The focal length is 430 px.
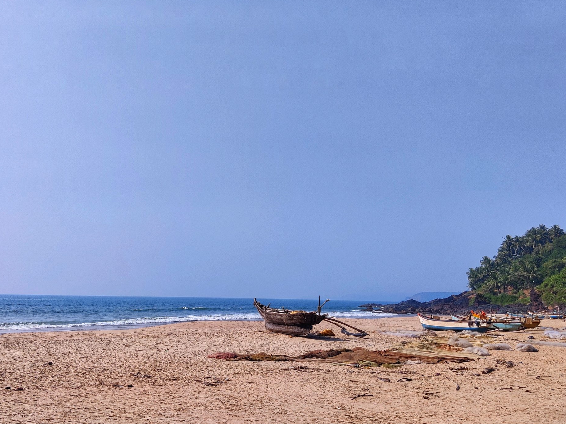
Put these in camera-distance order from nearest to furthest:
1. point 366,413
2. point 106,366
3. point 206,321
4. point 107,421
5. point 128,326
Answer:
point 107,421 → point 366,413 → point 106,366 → point 128,326 → point 206,321

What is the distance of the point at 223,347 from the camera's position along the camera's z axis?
18.4m

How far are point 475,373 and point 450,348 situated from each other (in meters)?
6.03

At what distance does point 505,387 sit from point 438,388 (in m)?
1.64

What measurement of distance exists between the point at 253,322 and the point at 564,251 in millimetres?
63484

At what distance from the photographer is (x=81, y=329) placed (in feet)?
101

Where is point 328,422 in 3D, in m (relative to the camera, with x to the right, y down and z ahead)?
(0.76, 3.62, 7.38)

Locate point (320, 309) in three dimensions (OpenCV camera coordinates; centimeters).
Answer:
(188, 518, 2279)

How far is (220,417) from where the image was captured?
292 inches

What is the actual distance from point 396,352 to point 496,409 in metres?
7.77

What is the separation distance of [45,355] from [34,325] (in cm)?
2326

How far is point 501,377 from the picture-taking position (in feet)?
39.9

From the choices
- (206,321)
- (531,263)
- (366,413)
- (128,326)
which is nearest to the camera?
(366,413)

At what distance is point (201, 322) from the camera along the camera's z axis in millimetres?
40963

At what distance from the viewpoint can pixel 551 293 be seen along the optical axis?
6576cm

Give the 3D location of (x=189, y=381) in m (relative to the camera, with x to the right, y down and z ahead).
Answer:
(-2.35, 4.25, 10.45)

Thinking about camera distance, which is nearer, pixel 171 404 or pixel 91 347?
pixel 171 404

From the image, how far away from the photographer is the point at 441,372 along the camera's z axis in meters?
12.6

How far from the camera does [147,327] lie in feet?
112

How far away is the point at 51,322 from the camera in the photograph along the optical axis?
3793 centimetres

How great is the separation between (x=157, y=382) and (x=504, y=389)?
8.28 m

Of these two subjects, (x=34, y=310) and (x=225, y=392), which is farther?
(x=34, y=310)

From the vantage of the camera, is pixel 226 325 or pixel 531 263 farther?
pixel 531 263
